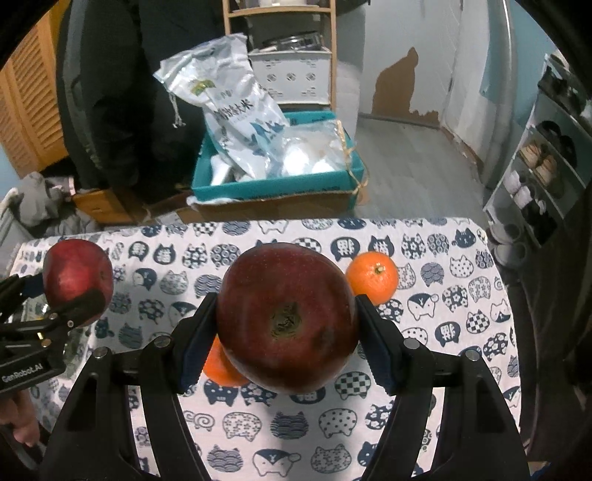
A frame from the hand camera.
The range from the camera to the surface at column 123, row 164 is 46.0 cm.
Looking at the surface at column 402, row 134 and the surface at column 333, row 194, what sits nearer the lens is the surface at column 333, row 194.
Behind the surface at column 185, row 275, at a greater camera distance, sits the surface at column 239, row 194, by 14.8 cm.
The camera sees the surface at column 286, row 364 at a depth of 7.2 cm.
The distance between the camera and the surface at column 477, row 240 comes out to 26.8 cm.
